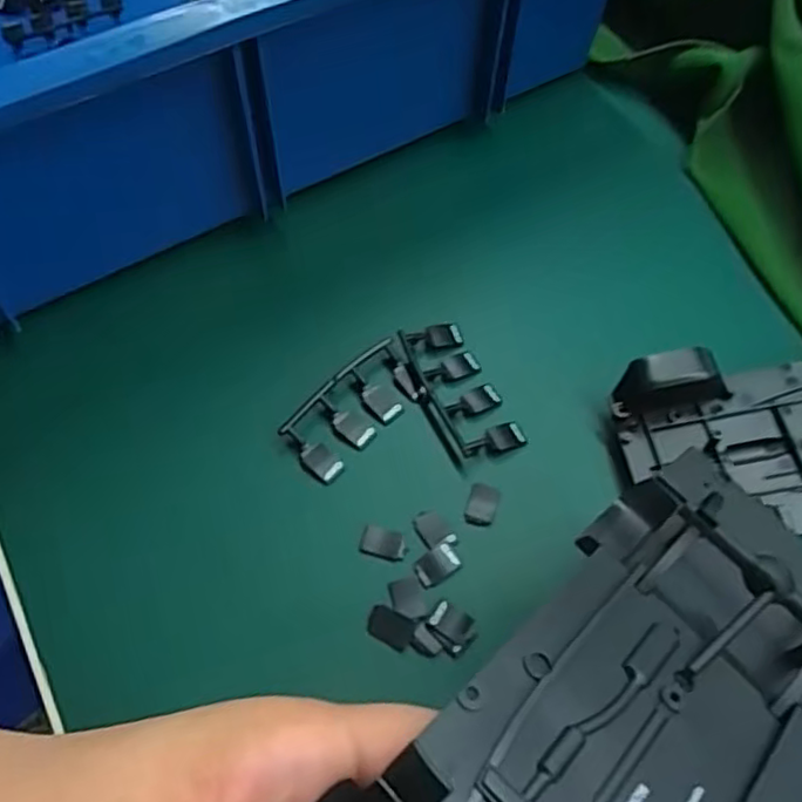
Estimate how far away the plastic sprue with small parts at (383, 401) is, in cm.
30.7
